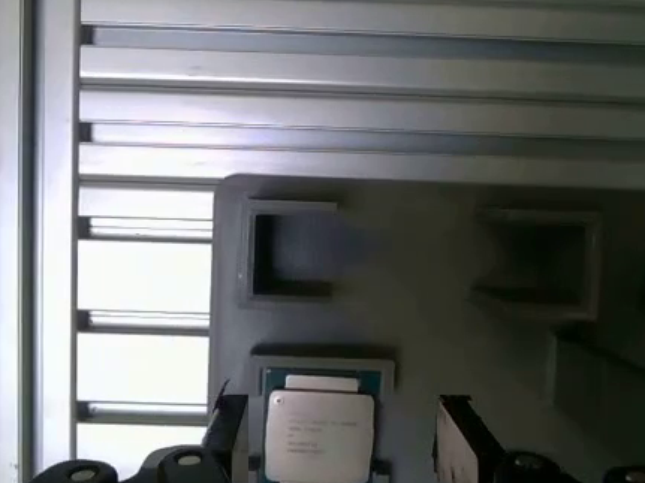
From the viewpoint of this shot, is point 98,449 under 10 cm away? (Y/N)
N.
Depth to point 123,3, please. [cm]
23.7 cm.
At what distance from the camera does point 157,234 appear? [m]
0.246 m.
